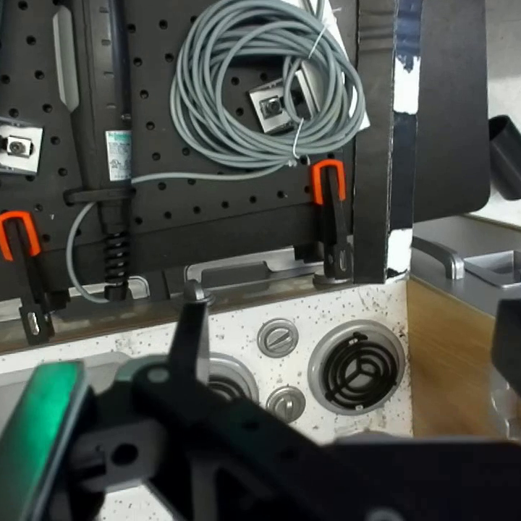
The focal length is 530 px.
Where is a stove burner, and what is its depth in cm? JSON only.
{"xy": [359, 366], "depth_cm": 68.2}
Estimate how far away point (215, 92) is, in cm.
42.9
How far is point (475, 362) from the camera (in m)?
0.562
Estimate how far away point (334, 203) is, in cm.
47.9
